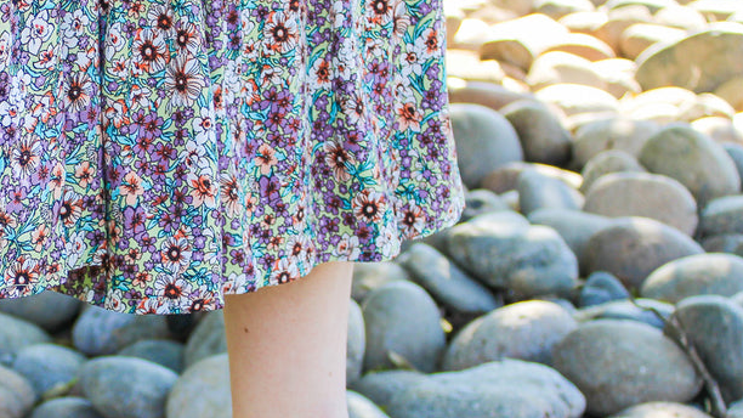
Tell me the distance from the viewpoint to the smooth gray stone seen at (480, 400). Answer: 72.6in
